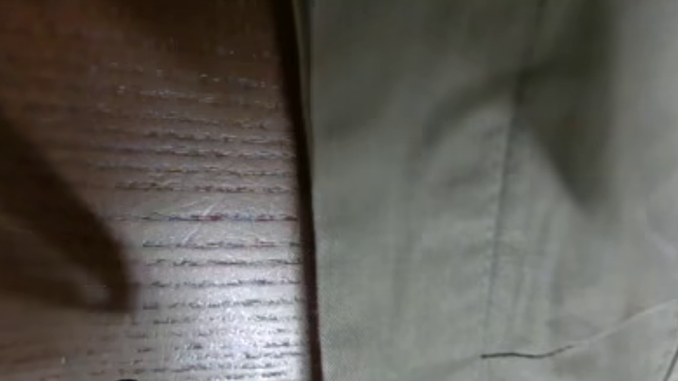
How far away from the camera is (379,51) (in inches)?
3.99

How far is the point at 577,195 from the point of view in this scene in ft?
0.40

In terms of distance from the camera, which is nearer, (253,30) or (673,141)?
(253,30)

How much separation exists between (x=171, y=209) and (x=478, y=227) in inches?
2.38

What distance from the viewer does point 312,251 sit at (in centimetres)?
11.7

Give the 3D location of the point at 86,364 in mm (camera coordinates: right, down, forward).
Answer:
(-47, 33, 114)

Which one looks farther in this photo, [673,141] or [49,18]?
[673,141]

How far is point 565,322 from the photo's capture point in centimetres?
13.4

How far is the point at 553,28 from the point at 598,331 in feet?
0.27

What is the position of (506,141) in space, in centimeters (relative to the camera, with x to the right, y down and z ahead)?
(3.4, -1.0, 11.3)

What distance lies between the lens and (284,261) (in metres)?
0.12

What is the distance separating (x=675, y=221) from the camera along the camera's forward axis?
133 mm

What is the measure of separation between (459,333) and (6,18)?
0.10m

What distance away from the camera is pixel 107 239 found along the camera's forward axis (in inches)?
4.17

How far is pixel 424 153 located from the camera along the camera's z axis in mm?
110

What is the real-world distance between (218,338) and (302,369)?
0.83 inches

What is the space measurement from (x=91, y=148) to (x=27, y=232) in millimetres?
18

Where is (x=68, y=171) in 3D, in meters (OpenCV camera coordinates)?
(-0.044, -0.003, 0.100)

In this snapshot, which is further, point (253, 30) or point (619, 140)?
point (619, 140)

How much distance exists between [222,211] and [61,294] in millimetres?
31

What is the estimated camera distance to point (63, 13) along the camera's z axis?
91 millimetres
